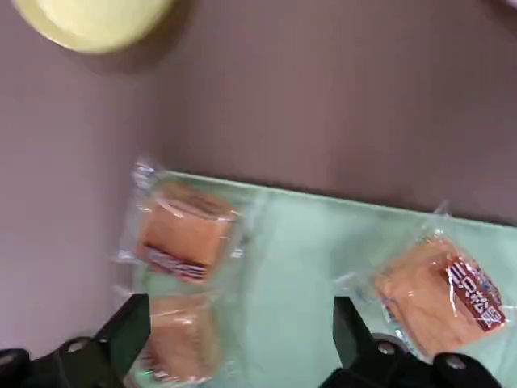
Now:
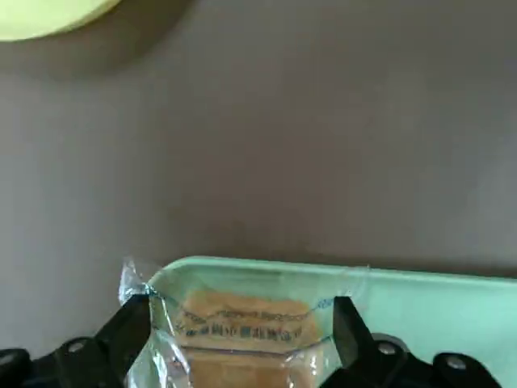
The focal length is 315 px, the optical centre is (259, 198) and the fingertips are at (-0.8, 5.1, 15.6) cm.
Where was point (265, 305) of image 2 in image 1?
[203, 195]
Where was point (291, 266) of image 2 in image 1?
[223, 180]
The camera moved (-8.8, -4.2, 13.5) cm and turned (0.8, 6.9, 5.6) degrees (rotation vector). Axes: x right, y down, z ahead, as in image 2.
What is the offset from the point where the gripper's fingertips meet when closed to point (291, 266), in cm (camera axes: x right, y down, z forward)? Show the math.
Match in image 1: (223, 180)
Lens distortion: small
With the camera's turn undone = (223, 180) rotated by (-0.8, -6.9, -5.6) degrees = (183, 190)
Shift in x = 183 - 291 = -108 px
Pixels from centre = 183 - 259 = -76 px
Depth = (focal length * move right - pixels from centre * move ahead) / shift = (315 * (-8.8) - (-76) * 13.5) / (-108) = (-2772 - (-1026)) / (-108) = -1746 / (-108) = 16.2 cm
Right of the camera = (x - centre x) * depth / focal length = (291 - 259) * 16.2 / 315 = 1.6 cm
Down from the camera = (y - centre y) * depth / focal length = (266 - 198) * 16.2 / 315 = 3.5 cm
Offset = (right, down, depth) - fingertips = (1.6, 3.5, 16.2) - (-0.8, 5.1, 15.6) = (2.4, -1.6, 0.6) cm
If I closed now, would that point be between the fingertips? maybe
